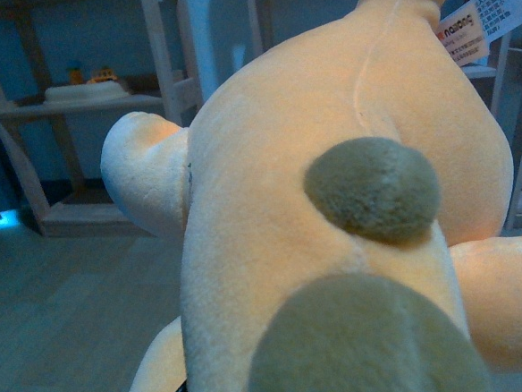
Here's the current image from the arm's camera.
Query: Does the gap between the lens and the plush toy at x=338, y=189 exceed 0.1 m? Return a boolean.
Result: false
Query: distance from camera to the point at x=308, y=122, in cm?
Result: 7.9 cm
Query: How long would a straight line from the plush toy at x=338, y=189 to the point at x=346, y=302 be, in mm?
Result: 20 mm
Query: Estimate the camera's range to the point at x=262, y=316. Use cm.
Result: 6.4 cm
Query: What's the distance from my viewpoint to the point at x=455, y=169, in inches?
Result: 4.1 in
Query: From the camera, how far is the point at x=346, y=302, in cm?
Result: 6.0 cm
